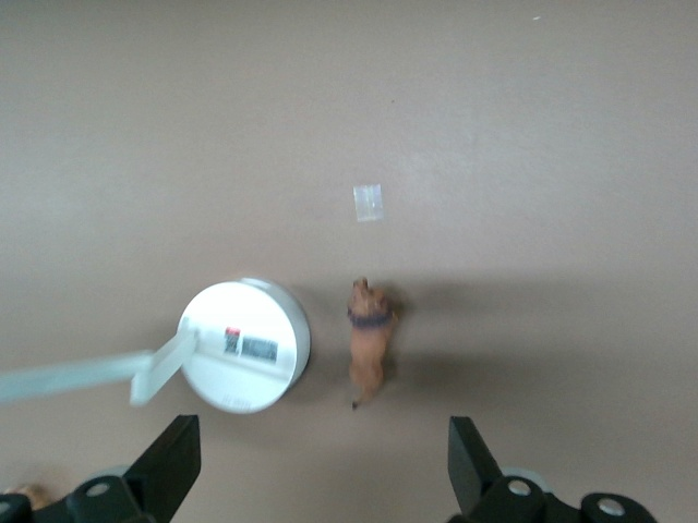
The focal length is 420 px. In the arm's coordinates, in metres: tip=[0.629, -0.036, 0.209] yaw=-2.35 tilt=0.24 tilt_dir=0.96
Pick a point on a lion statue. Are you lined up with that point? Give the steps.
Lion statue: at (370, 339)
Going straight down, the gripper lands at: (387, 323)
Offset right in the picture ≈ -0.013 m
Offset up in the picture ≈ -0.013 m
Picture right, in the arm's axes = (cos(yaw), sin(yaw)) = (cos(-2.35), sin(-2.35)) = (-0.703, -0.711)
Picture up, in the arm's axes = (-sin(yaw), cos(yaw)) = (0.711, -0.703)
Move = offset right × picture right + offset up × picture up = -0.013 × (-0.703, -0.711) + (-0.013) × (0.711, -0.703) = (0.000, 0.018) m
New position = tip + move = (0.629, -0.036) + (0.000, 0.018) = (0.629, -0.018) m
Distance to move = √(0.000² + 0.018²) = 0.018 m
Lined up (within 0.02 m)? 0.018 < 0.02, so yes
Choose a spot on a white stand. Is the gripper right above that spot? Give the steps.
White stand: at (245, 347)
Going straight down, the gripper lands at: (387, 323)
Offset right in the picture ≈ -0.132 m
Offset up in the picture ≈ -0.035 m
Picture right, in the arm's axes = (cos(yaw), sin(yaw)) = (cos(-2.35), sin(-2.35)) = (-0.703, -0.711)
Picture up, in the arm's axes = (-sin(yaw), cos(yaw)) = (0.711, -0.703)
Move = offset right × picture right + offset up × picture up = -0.132 × (-0.703, -0.711) + (-0.035) × (0.711, -0.703) = (0.068, 0.118) m
New position = tip + move = (0.629, -0.036) + (0.068, 0.118) = (0.697, 0.082) m
Distance to move = √(0.068² + 0.118²) = 0.136 m
Lined up (within 0.02 m)? 0.136 ≥ 0.02, so no
